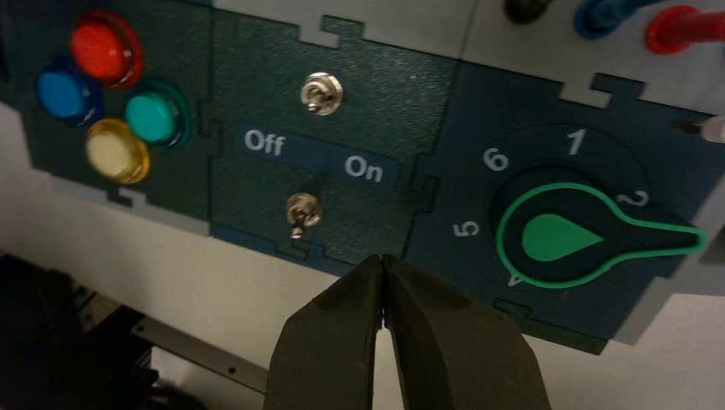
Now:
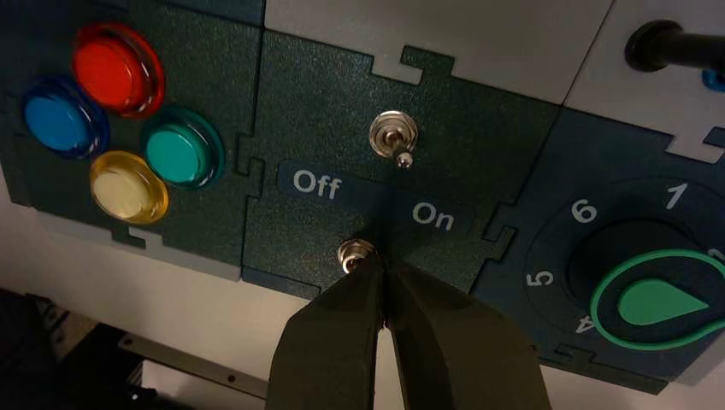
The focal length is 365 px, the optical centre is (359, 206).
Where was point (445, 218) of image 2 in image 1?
[375, 170]
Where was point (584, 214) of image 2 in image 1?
[496, 163]
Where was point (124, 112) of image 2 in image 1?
[111, 84]
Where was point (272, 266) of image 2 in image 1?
[234, 221]
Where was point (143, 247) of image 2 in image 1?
[131, 205]
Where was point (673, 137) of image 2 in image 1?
[563, 84]
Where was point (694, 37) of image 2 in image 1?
out of view
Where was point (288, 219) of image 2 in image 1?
[244, 175]
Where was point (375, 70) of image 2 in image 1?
[301, 38]
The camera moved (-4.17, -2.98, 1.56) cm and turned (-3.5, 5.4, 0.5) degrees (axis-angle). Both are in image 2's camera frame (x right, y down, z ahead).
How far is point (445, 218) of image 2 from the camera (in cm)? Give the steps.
Match in image 1: (375, 170)
Lens distortion: small
With the camera's turn undone = (375, 170) rotated by (3.5, -5.4, -0.5) degrees = (340, 147)
Parallax in x = 340 - 445 = -105 px
Pixels from centre = 340 - 359 = -19 px
Depth = (focal length * move right - pixels from centre * move ahead) / parallax = (365 * (-4.17) - (-19) * 1.56) / (-105) = (-1522.05 - (-29.64)) / (-105) = -1492.41 / (-105) = 14.2 cm
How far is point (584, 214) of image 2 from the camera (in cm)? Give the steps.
Match in image 1: (496, 163)
Lens distortion: small
With the camera's turn undone = (496, 163) rotated by (3.5, -5.4, -0.5) degrees = (459, 141)
Parallax in x = 459 - 584 = -125 px
Pixels from centre = 459 - 359 = 100 px
Depth = (focal length * move right - pixels from centre * move ahead) / parallax = (365 * (-4.17) - 100 * 1.56) / (-125) = (-1522.05 - 156) / (-125) = -1678.05 / (-125) = 13.4 cm
